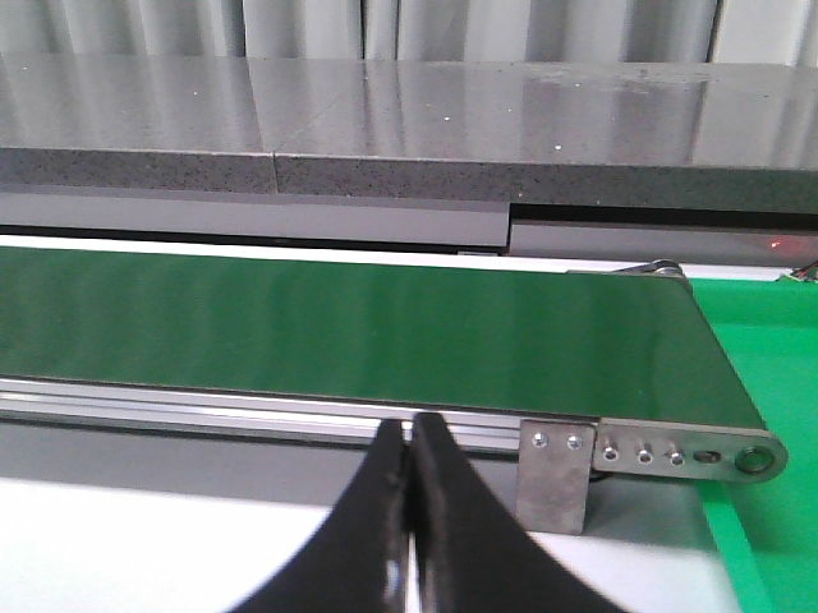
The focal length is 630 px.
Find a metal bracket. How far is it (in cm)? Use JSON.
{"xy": [555, 447], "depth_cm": 29.6}
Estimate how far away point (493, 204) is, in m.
0.591
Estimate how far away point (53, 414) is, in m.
0.331
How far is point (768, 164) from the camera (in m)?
0.544
